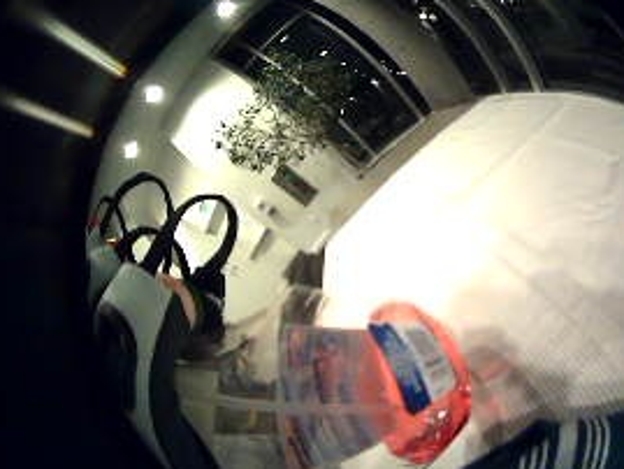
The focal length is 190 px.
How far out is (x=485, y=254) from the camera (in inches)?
5.86

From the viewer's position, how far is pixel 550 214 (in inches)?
3.32

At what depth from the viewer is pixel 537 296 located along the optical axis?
0.072 meters

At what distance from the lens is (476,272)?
148 mm

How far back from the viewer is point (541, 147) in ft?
0.395

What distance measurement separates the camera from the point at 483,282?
5.28 inches

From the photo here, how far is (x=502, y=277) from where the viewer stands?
116 mm

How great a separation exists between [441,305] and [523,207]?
0.167 meters

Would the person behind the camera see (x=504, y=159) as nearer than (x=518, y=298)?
No

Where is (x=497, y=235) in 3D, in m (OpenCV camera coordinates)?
(0.211, -0.001, 0.145)

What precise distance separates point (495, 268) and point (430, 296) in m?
0.087

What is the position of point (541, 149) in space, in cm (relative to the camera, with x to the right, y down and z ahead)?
(34.4, -15.8, 12.0)

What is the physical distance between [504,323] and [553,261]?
0.271ft

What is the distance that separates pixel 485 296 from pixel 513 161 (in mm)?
251

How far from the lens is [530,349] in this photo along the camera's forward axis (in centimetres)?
5.6

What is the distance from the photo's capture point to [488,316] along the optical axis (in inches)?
4.33

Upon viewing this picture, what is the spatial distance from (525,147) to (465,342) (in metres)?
0.352

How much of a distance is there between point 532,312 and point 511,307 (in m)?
0.023

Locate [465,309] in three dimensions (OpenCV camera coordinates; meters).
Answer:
(0.149, 0.080, 0.138)
